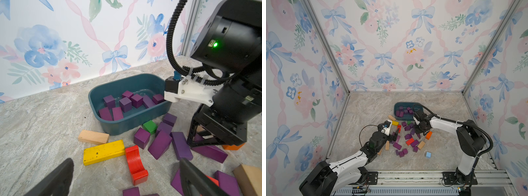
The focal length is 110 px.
Question: Distance of the dark teal plastic storage bin at (125,125) from the gripper fingertips? Answer in a sentence.
Answer: From the fingertips, the distance to the dark teal plastic storage bin at (125,125) comes to 16.9 centimetres.

